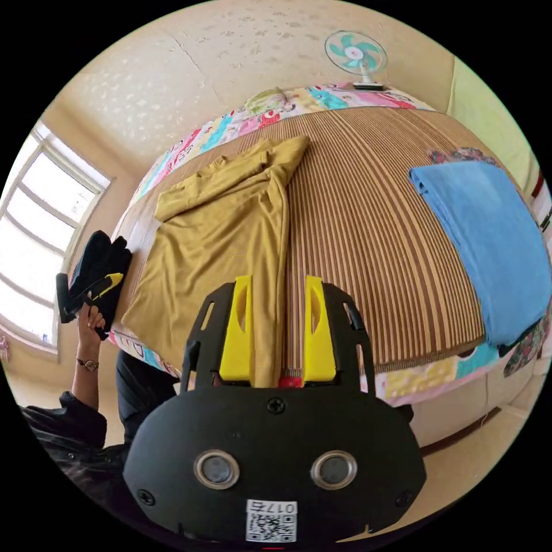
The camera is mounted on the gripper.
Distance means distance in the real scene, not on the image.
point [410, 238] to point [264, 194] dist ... 29.4 cm
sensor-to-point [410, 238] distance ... 19.7 cm
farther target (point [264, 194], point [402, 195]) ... Point [264, 194]
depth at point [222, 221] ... 35.0 cm
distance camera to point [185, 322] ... 28.9 cm
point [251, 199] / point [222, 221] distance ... 8.5 cm
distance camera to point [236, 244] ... 31.0 cm
